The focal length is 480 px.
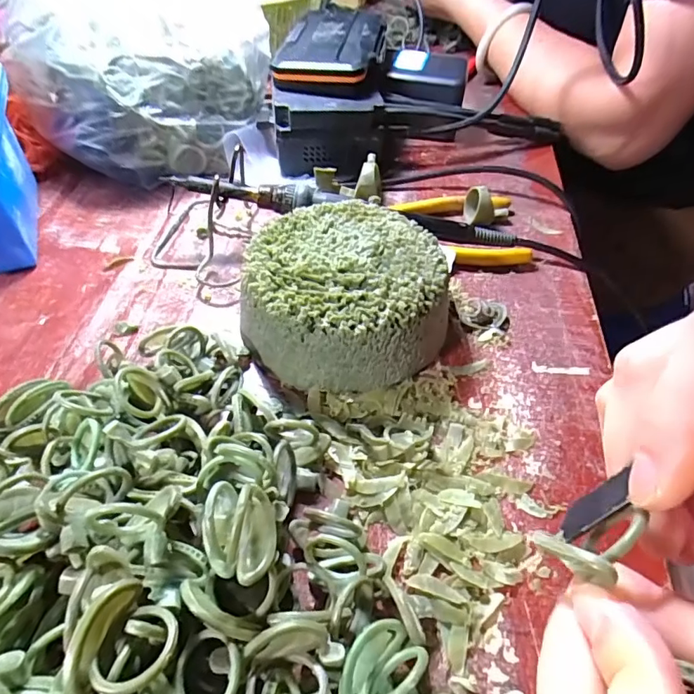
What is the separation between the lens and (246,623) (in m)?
0.14

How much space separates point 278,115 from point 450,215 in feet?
0.46

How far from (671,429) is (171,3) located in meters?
0.47

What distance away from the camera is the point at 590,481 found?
207 mm

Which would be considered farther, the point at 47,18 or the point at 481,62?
the point at 481,62

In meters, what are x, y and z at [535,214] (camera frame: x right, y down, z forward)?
(0.135, -0.095, 0.346)

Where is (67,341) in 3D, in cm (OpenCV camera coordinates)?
(-14.7, -0.3, 25.4)

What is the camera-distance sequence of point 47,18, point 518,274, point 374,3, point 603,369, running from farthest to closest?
point 374,3, point 47,18, point 518,274, point 603,369

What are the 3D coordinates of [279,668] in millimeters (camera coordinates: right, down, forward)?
(-20, 95, 143)

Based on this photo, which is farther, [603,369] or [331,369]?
[603,369]

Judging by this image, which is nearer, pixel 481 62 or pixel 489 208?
pixel 489 208

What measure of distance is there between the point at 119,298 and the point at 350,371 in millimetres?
149

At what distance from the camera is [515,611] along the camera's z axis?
0.17m

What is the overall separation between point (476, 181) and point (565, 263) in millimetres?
104

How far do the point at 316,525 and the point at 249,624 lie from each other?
0.05m

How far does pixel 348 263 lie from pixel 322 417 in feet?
0.24

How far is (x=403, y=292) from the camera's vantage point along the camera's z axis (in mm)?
220

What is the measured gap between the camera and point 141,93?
31.1cm

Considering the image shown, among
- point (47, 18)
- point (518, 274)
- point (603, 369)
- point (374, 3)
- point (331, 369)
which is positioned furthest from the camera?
point (374, 3)

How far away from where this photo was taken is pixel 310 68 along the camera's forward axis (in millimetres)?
337

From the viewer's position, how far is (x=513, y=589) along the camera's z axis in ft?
0.58

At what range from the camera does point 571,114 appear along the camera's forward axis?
0.41 metres

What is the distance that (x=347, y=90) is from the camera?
340 millimetres
